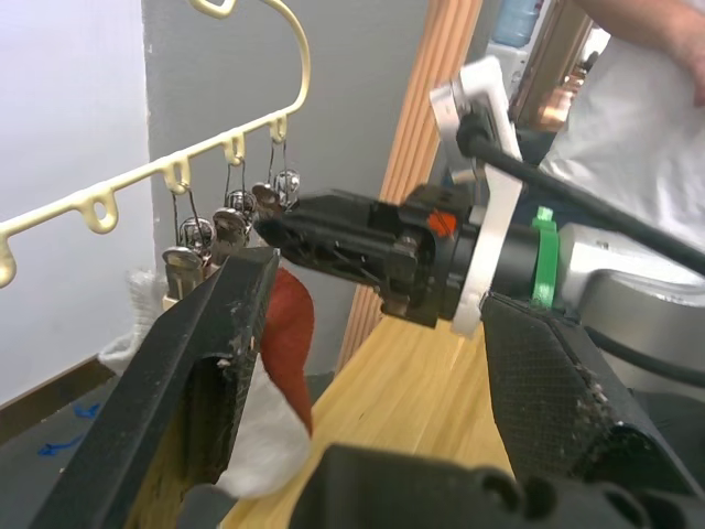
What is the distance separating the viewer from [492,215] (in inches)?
7.08

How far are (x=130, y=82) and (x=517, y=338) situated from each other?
0.98m

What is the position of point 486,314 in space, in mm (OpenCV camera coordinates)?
(31, 12, 102)

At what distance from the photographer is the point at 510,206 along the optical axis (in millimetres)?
180

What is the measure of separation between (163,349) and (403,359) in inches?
16.45

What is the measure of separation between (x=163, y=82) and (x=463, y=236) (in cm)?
82.9

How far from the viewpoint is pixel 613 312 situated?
183 millimetres

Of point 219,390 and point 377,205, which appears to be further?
point 377,205

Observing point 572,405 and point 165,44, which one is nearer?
point 572,405

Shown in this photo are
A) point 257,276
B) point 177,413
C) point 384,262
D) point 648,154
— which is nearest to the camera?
point 177,413

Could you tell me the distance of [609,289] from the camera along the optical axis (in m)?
0.18

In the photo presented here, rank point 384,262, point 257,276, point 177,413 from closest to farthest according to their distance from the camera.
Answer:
1. point 177,413
2. point 257,276
3. point 384,262

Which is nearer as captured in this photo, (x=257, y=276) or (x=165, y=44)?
(x=257, y=276)

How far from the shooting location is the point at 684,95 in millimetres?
581

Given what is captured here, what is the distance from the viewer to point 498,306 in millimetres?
96

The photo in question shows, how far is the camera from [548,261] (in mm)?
187

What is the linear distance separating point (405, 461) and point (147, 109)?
3.257ft

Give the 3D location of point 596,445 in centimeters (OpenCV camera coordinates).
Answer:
(3.5, 2.6, 6.2)

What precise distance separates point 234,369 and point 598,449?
0.05 meters

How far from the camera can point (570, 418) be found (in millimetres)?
67

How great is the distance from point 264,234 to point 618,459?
0.493 ft

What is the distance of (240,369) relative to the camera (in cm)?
6.3

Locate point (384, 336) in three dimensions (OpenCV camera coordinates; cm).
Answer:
(3.6, 8.3, 49.7)
